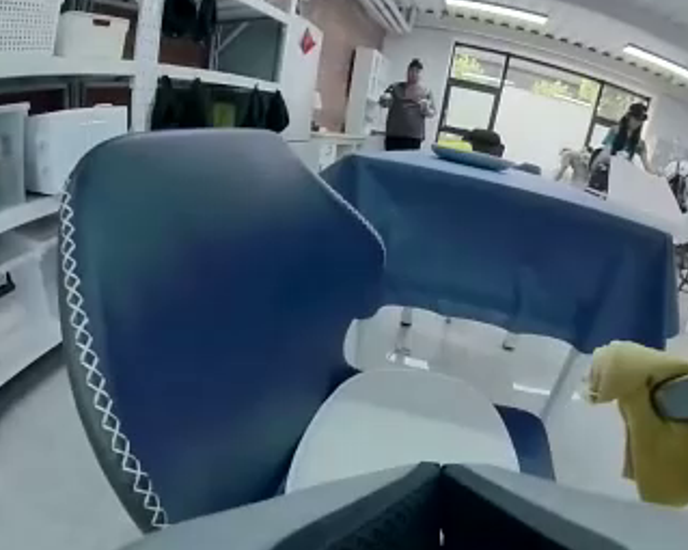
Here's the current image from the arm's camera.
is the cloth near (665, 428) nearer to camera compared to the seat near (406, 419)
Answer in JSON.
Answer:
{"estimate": true}
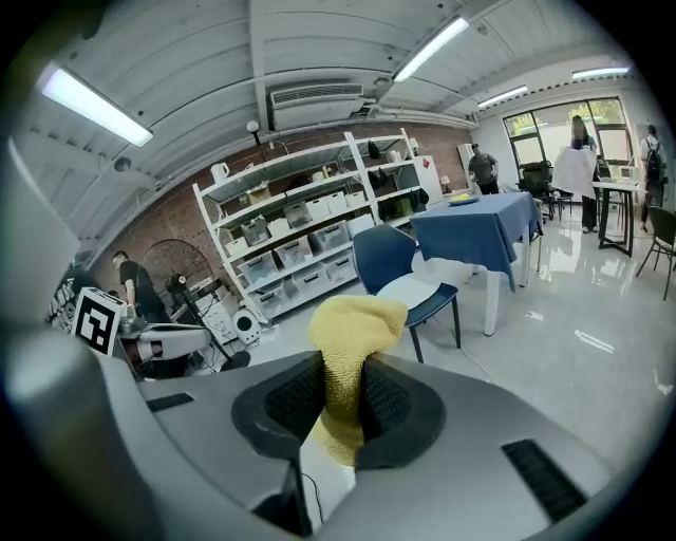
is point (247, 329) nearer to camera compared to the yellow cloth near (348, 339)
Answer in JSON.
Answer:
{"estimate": false}
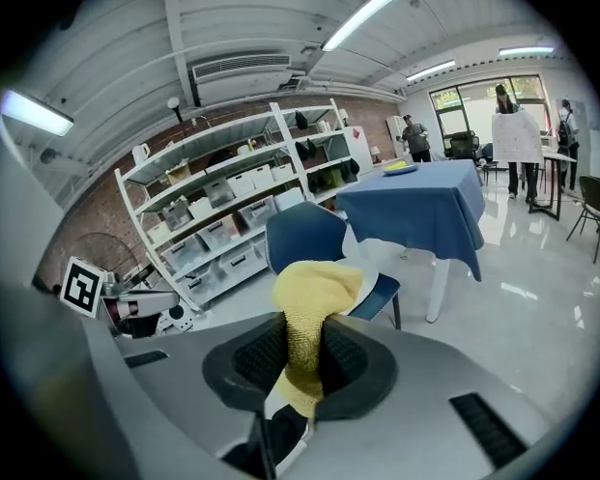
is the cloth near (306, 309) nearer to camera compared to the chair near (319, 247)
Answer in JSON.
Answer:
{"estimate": true}
